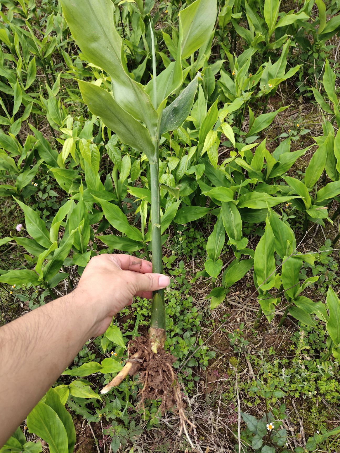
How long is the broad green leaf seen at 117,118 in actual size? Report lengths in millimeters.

roughly 129mm

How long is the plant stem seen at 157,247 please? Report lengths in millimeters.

roughly 246mm

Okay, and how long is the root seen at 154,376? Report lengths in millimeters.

roughly 155mm

